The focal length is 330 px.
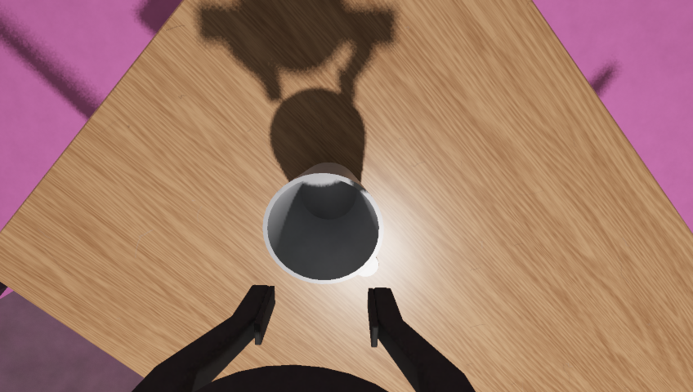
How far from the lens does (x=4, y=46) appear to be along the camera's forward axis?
881mm

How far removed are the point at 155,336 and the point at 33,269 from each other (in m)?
0.131

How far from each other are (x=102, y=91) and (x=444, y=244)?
3.392 feet

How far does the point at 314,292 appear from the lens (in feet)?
1.084

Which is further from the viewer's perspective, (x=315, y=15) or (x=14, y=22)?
(x=14, y=22)

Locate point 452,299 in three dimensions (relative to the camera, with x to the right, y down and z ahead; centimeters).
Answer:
(10.7, 10.4, 33.4)

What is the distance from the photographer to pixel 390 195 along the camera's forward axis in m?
0.299

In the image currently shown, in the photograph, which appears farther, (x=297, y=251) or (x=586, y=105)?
(x=586, y=105)

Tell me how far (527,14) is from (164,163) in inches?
12.58

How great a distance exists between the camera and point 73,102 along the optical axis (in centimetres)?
92.7

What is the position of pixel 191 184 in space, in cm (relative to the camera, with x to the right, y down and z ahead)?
(-13.8, -1.1, 29.4)

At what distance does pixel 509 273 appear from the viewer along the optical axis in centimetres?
32.6

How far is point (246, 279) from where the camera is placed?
32.5 cm

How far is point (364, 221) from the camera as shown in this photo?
0.257 m

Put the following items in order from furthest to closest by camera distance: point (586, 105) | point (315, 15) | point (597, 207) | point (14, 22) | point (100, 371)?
point (14, 22) → point (100, 371) → point (597, 207) → point (586, 105) → point (315, 15)

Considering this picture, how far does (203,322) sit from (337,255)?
0.186m

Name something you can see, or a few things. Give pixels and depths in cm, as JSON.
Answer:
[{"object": "cup", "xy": [323, 225], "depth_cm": 29.1}]

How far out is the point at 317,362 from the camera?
358 mm
